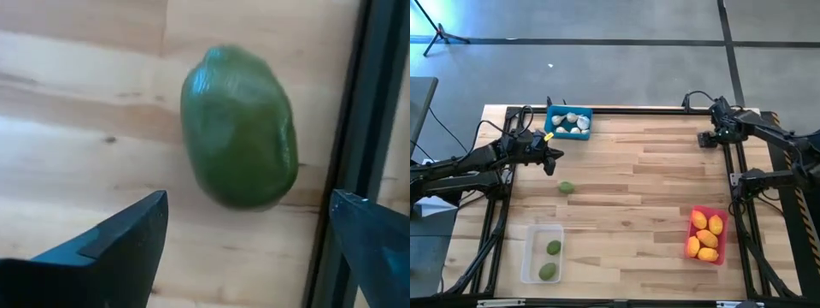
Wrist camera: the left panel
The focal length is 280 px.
- How much does the wrist need to advance for the fingertips to be even with the dark frame rail at (377, 111)? Round it.
- 4 centimeters
- How do I reposition the tool tip sideways and up or down so it's aimed at the green oval fruit at (238, 126)? Round it.
- left: 1 centimeter, up: 3 centimeters
- quick check: the dark frame rail at (377, 111) left or right of the tool tip
- right
- Please tell me if, in the camera image, the end effector must shift up or down to be aimed at the dark frame rail at (377, 111).
- up
